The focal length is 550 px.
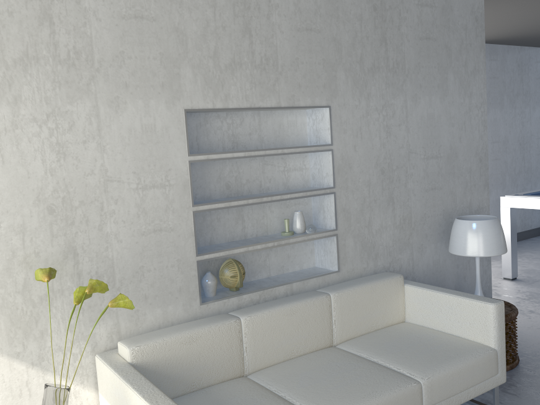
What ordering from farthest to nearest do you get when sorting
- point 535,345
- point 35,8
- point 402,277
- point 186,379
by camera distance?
point 535,345, point 402,277, point 186,379, point 35,8

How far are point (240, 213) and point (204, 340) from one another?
0.85 m

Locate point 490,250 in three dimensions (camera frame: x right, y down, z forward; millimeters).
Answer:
(1326, 291, 3326)

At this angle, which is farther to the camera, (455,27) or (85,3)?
(455,27)

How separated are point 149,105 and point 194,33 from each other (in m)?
0.44

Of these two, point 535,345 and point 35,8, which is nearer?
point 35,8

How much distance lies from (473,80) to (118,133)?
2.63 m

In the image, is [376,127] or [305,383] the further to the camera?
[376,127]

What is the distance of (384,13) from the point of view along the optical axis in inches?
134

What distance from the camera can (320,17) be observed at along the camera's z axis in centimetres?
313

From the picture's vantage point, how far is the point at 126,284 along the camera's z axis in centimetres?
256

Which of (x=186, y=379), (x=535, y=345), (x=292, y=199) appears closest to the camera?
(x=186, y=379)

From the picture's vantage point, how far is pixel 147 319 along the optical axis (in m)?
2.63

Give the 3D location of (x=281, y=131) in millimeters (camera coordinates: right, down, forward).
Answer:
(66, -421, 3275)

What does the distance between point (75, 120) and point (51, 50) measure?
12.0 inches

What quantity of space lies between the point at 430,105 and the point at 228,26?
1583 millimetres

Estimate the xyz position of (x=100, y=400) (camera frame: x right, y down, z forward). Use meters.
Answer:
(-0.76, 0.89, 2.47)

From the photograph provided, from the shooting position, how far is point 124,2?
249 centimetres

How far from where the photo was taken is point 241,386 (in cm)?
253

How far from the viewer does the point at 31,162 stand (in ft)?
7.56

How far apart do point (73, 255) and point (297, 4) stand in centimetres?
178

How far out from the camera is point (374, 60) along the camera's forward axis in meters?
3.38

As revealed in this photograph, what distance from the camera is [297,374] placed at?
103 inches
